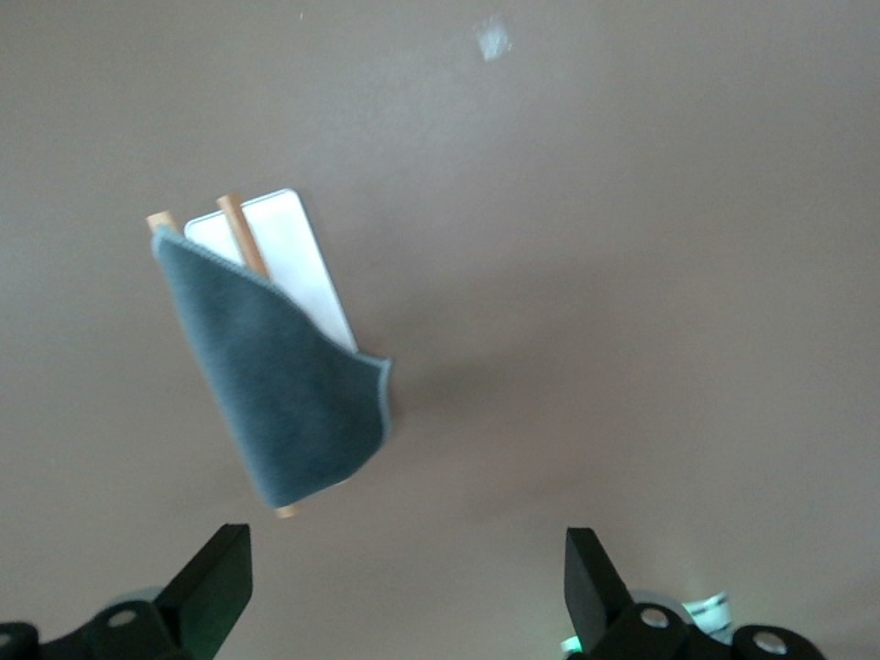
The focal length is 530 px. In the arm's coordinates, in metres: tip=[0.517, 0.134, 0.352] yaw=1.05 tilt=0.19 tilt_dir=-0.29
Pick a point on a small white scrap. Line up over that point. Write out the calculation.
Small white scrap: pixel (492, 37)
Where the gripper would land: (416, 299)
Offset right in the image ≈ 0.074 m
Offset up in the image ≈ 0.228 m
Image right, in the arm's axes = (cos(yaw), sin(yaw)) = (cos(1.05), sin(1.05)) = (0.498, 0.867)
Image up, in the arm's axes = (-sin(yaw), cos(yaw)) = (-0.867, 0.498)
Move = offset right × image right + offset up × image up = 0.074 × (0.498, 0.867) + 0.228 × (-0.867, 0.498) = (-0.161, 0.178) m
New position = tip + move = (0.517, 0.134) + (-0.161, 0.178) = (0.356, 0.312) m
Length of the move = √((-0.161)² + 0.178²) = 0.240 m
Lined up before the move (within 0.02 m)? 0.240 ≥ 0.02, so no
